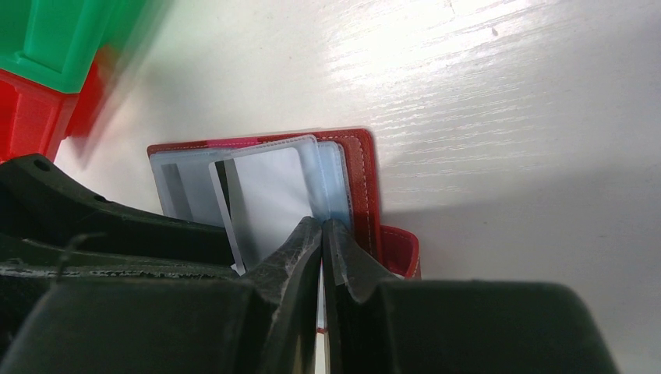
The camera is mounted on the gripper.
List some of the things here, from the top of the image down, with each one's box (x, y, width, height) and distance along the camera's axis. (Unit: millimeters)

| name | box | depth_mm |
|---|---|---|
| green plastic bin | [0, 0, 147, 94] | 173 |
| red plastic bin | [0, 70, 79, 92] | 219 |

